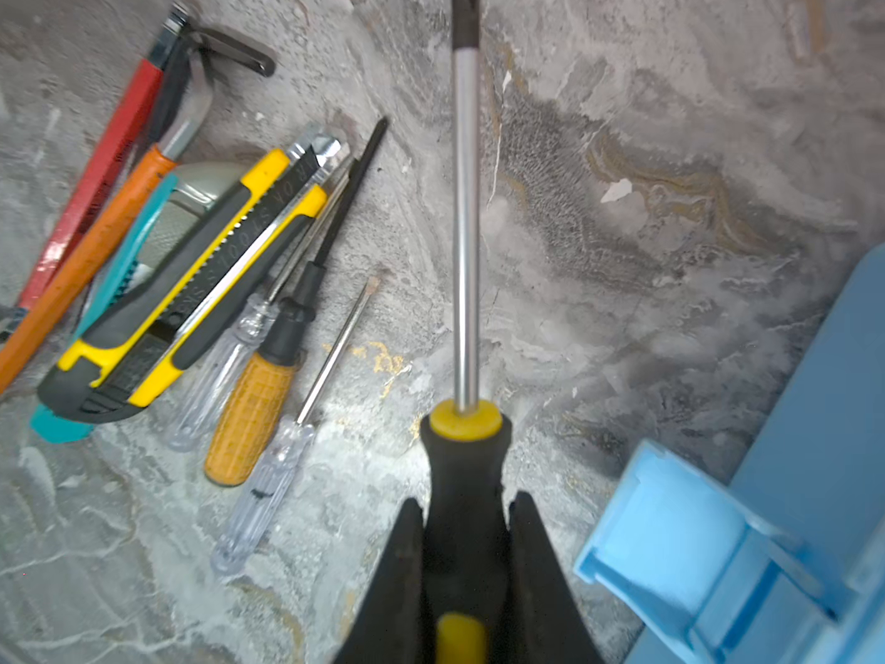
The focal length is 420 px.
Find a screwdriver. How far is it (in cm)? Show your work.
Pixel: (256, 399)
Endpoints: (220, 484), (375, 125)
Size in the image = √((375 − 220)² + (484 − 125)²) = 391 px
Real size ≈ 15.7 cm
Distance from the camera = focal length × real size / size in the image = 420 × 15.7 / 391 = 16.9 cm
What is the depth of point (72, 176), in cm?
20.7
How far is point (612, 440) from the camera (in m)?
0.174
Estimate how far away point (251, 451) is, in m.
0.180
